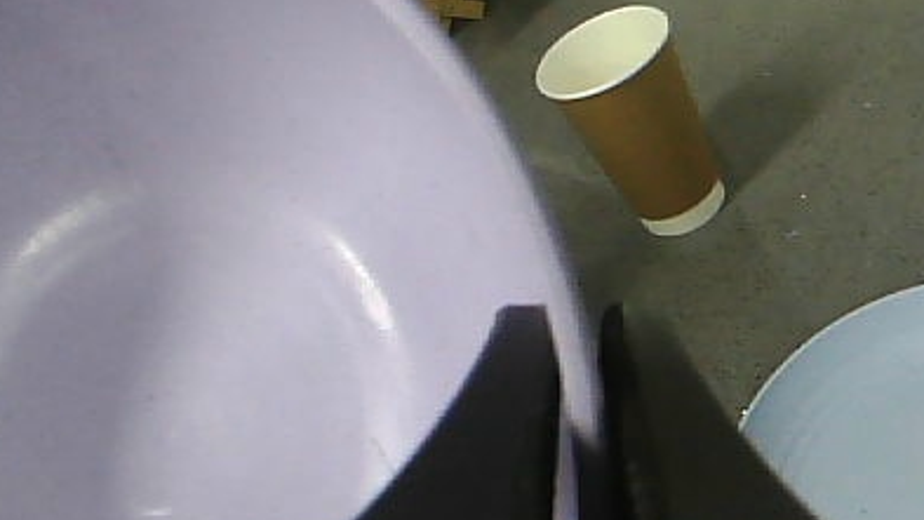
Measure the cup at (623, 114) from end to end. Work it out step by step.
Real size ≈ 14.4 cm
Edges: (591, 19), (663, 233)
Size in pixels = √((663 - 591)² + (233 - 19)²) = 226 px
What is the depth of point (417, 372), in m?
0.154
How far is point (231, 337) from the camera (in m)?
0.164
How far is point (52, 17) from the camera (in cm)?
14.9
